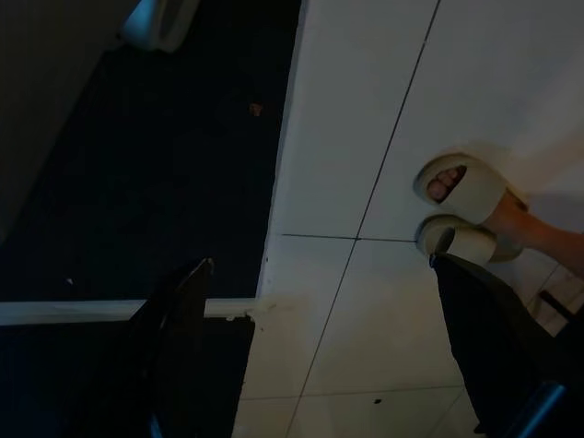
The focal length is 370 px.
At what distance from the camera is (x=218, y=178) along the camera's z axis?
58.7cm

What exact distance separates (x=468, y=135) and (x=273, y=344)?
576mm

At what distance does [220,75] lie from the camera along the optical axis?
516 mm

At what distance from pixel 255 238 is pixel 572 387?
24.13 inches

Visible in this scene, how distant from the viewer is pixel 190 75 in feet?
1.658

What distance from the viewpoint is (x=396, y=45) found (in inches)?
21.42

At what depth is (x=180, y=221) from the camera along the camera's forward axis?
1.995ft

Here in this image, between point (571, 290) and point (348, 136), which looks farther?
point (571, 290)

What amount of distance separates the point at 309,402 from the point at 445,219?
1.890 feet

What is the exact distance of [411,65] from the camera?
560 millimetres

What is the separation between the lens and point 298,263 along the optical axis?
28.53 inches

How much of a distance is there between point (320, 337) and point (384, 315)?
0.499 ft

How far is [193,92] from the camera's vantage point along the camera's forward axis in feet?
1.693

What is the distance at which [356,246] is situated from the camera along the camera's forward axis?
72.3 centimetres

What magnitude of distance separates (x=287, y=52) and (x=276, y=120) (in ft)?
0.316

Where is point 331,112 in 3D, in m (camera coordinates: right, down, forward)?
(0.060, -0.164, 0.571)

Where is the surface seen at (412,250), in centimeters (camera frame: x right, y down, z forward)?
(24.2, 6.3, 75.2)

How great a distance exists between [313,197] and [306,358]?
0.416 metres

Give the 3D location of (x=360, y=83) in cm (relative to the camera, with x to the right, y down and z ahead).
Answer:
(10.4, -20.4, 56.0)

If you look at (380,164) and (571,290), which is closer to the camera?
(380,164)

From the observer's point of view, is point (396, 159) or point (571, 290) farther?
point (571, 290)
